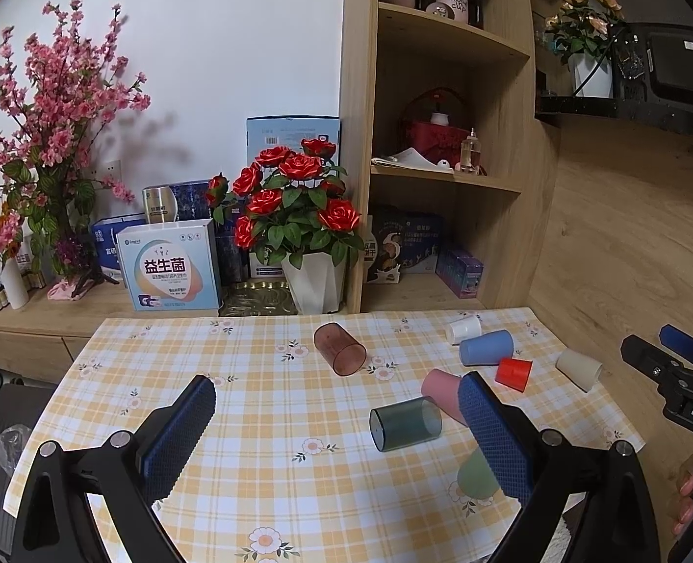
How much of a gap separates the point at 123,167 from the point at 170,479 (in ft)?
3.685

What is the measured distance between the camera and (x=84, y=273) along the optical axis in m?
0.782

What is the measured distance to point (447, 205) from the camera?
1.007 m

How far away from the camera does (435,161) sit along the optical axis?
30.81 inches

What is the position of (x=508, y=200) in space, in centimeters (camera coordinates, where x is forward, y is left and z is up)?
(71.5, -44.0, 22.0)

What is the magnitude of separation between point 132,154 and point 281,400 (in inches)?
37.20

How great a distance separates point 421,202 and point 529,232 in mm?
397

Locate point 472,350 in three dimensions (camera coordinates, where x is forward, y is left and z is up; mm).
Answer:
(554, -252, -136)

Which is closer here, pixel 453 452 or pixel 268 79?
pixel 453 452

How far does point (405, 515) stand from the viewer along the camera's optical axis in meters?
0.297

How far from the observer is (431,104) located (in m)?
0.780

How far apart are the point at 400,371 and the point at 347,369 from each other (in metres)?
0.106

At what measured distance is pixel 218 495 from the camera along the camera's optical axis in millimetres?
297

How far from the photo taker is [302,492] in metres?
0.323

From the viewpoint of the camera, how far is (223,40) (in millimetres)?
673

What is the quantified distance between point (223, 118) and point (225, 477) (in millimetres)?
944

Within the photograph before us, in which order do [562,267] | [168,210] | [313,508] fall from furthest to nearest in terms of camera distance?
[168,210]
[562,267]
[313,508]

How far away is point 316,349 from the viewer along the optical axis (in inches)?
23.96

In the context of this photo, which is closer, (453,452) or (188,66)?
(453,452)

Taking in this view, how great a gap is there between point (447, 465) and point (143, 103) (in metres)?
1.037

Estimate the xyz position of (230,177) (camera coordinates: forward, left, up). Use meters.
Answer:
(0.886, 0.371, 0.340)

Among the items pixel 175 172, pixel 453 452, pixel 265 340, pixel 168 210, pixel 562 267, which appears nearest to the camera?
pixel 453 452

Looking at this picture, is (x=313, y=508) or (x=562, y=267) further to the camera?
(x=562, y=267)
